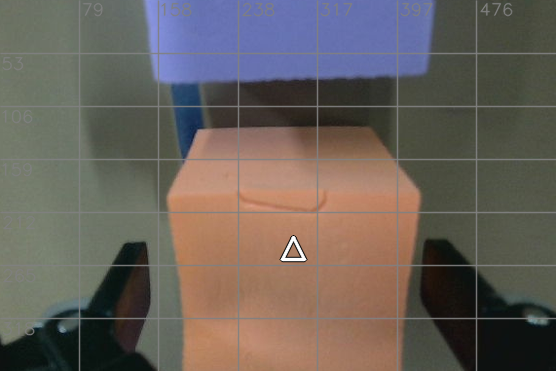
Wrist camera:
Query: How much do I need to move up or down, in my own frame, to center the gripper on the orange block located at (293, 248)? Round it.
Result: 2 cm up
